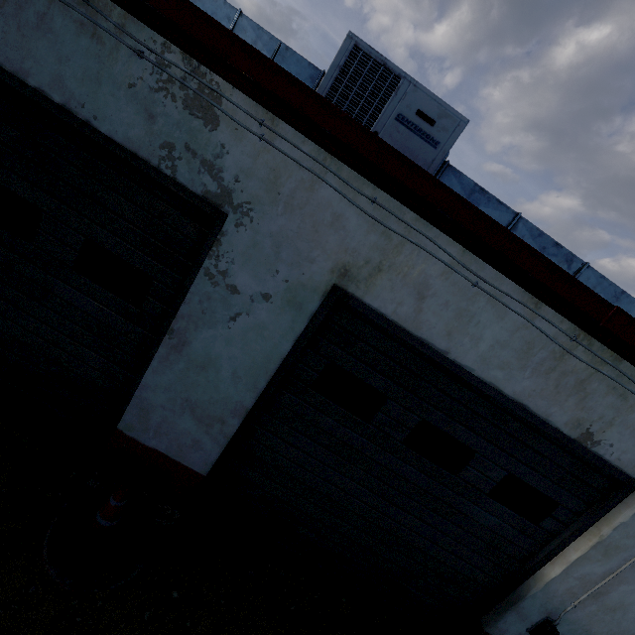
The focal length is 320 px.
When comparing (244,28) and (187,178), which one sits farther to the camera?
(244,28)

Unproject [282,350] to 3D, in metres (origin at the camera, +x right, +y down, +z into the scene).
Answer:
(-0.31, 0.29, 2.81)

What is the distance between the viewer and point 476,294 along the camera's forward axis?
2.58 metres

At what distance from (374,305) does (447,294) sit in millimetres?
598

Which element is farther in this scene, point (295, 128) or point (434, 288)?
point (434, 288)

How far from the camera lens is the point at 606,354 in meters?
2.65

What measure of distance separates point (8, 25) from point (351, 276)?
3.05m

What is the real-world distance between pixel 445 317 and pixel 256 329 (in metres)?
1.61

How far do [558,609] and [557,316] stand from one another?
3353mm

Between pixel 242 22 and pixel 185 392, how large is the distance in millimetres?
3725

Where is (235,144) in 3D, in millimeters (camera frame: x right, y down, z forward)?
(-615, -1300, 2385)

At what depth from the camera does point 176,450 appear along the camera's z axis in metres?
3.17

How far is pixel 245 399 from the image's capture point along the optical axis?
9.73 ft

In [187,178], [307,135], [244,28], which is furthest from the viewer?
[244,28]

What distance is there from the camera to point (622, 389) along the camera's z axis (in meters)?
2.72

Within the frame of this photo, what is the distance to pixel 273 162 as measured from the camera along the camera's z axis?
240 centimetres

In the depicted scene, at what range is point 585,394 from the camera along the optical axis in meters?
2.76

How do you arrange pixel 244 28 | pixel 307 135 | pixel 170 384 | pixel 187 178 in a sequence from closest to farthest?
pixel 307 135, pixel 187 178, pixel 170 384, pixel 244 28

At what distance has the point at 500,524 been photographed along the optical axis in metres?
3.38

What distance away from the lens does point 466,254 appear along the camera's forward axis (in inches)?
98.5

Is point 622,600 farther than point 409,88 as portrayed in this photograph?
Yes

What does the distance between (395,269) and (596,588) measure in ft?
13.1

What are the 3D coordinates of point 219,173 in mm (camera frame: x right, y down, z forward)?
(-753, -1112, 2445)
